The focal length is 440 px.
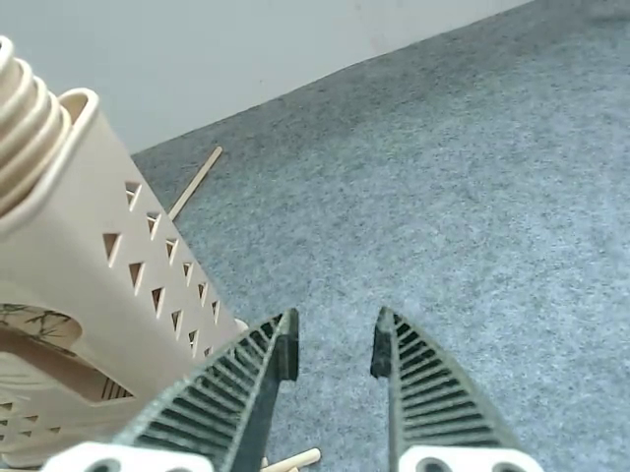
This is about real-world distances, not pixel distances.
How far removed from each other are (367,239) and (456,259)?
0.195ft

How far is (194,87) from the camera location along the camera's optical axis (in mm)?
428

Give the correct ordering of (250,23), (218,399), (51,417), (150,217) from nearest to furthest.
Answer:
1. (218,399)
2. (150,217)
3. (51,417)
4. (250,23)

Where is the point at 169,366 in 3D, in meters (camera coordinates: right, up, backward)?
(-0.064, -0.053, -0.183)

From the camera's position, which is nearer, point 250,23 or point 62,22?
point 62,22

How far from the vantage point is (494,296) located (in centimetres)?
24.8

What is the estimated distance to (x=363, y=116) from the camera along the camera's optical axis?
1.319ft

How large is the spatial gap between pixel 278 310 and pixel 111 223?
0.14 meters

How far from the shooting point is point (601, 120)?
32.8cm

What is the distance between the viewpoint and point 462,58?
1.420ft

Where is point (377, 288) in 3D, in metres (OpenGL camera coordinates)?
(0.031, -0.032, -0.269)

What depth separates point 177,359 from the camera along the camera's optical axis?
0.607ft

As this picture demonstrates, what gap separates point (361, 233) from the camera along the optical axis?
303 mm

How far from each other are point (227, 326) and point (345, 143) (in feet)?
0.67

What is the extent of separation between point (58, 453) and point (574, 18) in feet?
1.80

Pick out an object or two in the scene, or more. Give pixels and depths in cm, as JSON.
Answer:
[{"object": "basket", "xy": [109, 256], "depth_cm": 14.9}, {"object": "cup rims", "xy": [22, 118], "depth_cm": 12.3}]

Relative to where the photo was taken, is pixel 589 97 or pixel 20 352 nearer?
pixel 20 352

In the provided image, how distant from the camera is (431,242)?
28.4 centimetres
